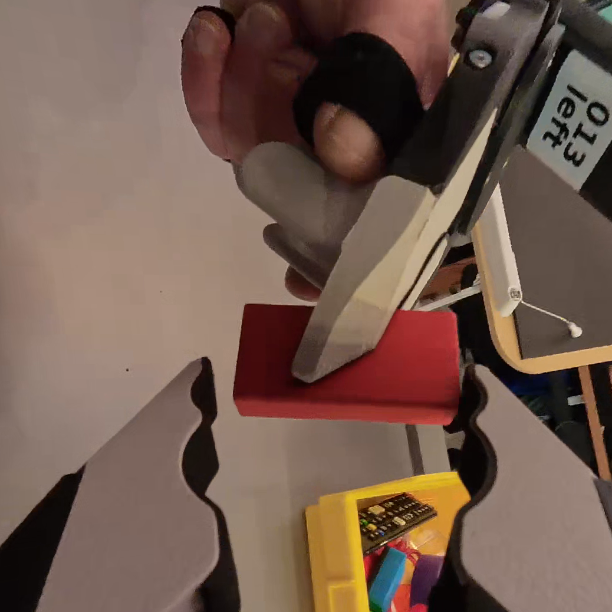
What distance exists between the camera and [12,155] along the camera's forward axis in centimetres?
25.6

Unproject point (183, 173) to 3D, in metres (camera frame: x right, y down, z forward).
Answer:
(-0.081, -0.084, 0.367)

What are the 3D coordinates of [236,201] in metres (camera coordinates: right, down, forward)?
(-0.051, -0.075, 0.416)

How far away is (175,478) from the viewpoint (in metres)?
0.085

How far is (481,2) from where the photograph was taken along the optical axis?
0.198 metres

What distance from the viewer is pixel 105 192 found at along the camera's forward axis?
298 mm

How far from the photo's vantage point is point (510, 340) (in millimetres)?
459

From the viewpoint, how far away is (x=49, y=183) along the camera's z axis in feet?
0.883

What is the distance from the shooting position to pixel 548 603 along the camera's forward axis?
0.187 feet

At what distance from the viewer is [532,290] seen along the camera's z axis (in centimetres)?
47.3

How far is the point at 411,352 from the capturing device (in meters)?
0.129
